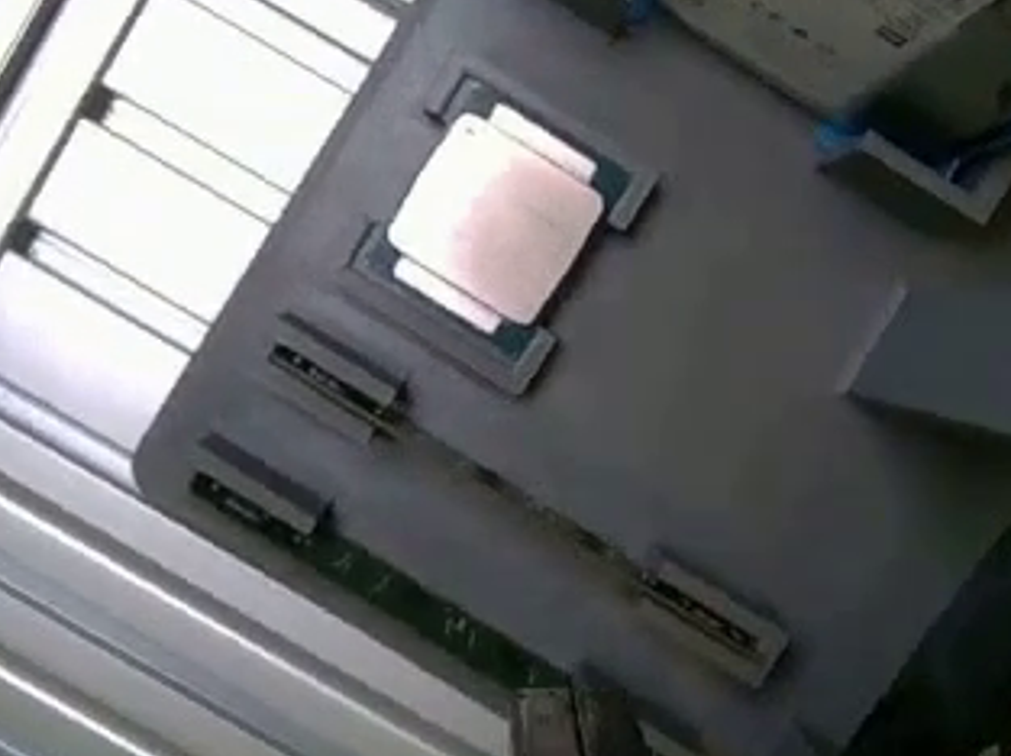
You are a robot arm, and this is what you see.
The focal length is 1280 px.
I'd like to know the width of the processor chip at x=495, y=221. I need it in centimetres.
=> 4.3 cm
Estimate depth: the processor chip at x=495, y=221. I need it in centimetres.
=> 30.7 cm
